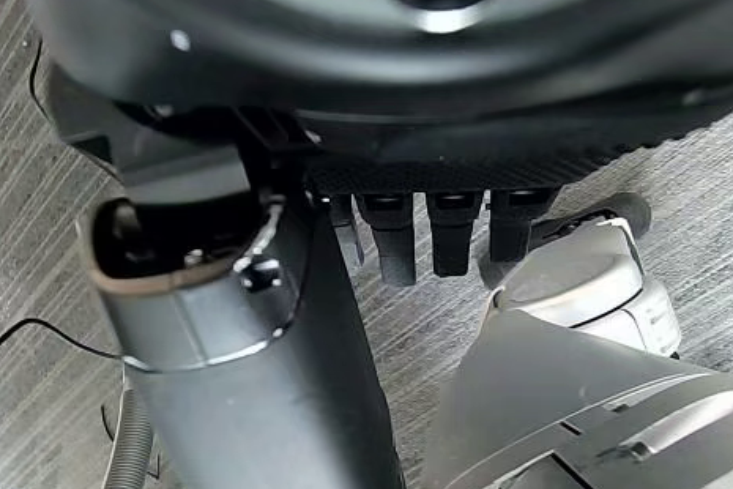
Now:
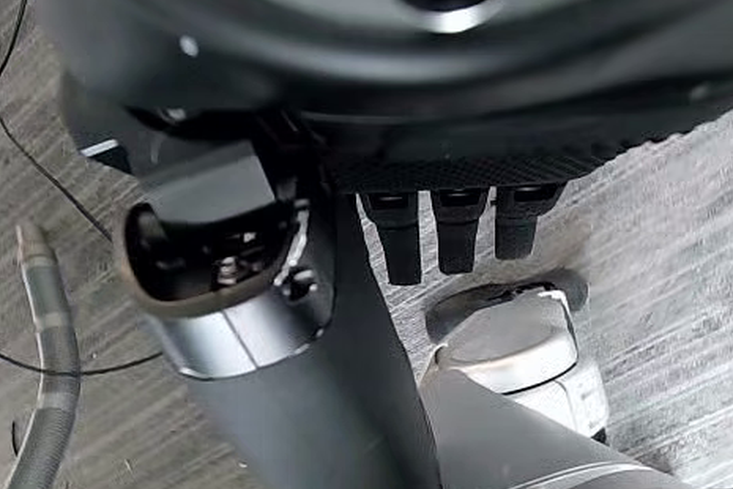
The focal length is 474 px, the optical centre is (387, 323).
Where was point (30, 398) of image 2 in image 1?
[113, 382]
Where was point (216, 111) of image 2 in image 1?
on the gripper
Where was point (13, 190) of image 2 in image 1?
[65, 185]
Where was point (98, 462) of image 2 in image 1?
hidden
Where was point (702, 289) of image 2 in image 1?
out of view
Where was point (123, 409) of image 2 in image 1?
hidden
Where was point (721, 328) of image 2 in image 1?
out of view
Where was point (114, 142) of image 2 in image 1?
on the gripper
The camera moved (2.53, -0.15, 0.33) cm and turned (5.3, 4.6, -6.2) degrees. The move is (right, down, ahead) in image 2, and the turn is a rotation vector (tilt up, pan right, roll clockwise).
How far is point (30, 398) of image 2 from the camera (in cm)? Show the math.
Match in image 1: (113, 382)
Lens distortion: small
Without the rotation = (113, 382) rotated by (-5.3, -4.6, 6.2) degrees = (48, 397)
Shift in x = 48 - 30 = 18 px
Pixels from centre = 48 - 387 = -339 px
Depth = (focal length × move right - pixels from centre × move ahead) / shift = (474 × 2.53 - (-339) × 0.33) / 18 = (1199.22 - (-111.87)) / 18 = 1311.09 / 18 = 72.8 cm
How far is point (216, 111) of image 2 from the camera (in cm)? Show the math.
Match in image 1: it moves with the camera, so can't triangulate
Depth ≈ 5.4 cm
